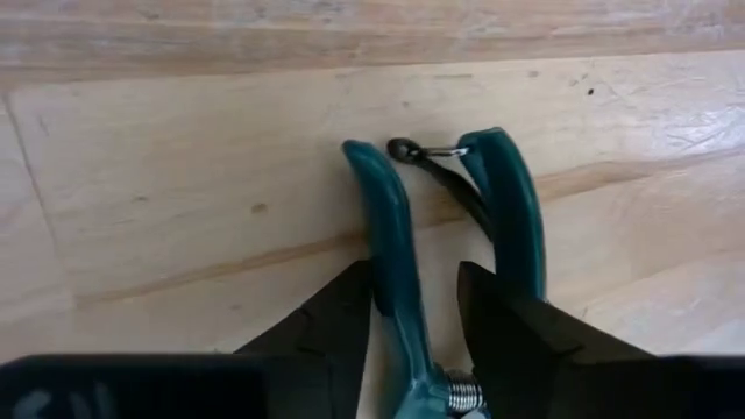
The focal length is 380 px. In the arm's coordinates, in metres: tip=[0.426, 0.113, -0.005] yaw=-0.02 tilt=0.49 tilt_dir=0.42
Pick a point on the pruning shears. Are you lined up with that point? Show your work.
Pruning shears: pixel (395, 234)
Where the gripper would land: (410, 276)
Error right in the picture ≈ -0.014 m
Error up in the picture ≈ 0.018 m
Picture right, in the arm's axes = (cos(yaw), sin(yaw)) = (cos(-0.02), sin(-0.02)) = (1.000, -0.020)
Picture up, in the arm's axes = (-sin(yaw), cos(yaw)) = (0.020, 1.000)
Move = error right × picture right + error up × picture up = -0.014 × (1.000, -0.020) + 0.018 × (0.020, 1.000) = (-0.014, 0.018) m
Goal = tip + move = (0.426, 0.113) + (-0.014, 0.018) = (0.412, 0.131) m
Distance to move = √((-0.014)² + 0.018²) = 0.023 m
Lined up (within 0.02 m)? 0.023 ≥ 0.02, so no
